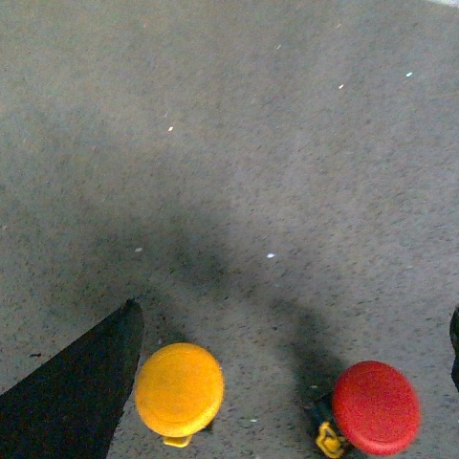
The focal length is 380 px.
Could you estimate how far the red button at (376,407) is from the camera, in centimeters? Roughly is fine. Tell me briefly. 16 centimetres from the camera.
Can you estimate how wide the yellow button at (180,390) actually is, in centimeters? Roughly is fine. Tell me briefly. About 4 centimetres across.
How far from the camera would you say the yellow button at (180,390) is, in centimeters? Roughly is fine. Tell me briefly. Close to 16 centimetres.
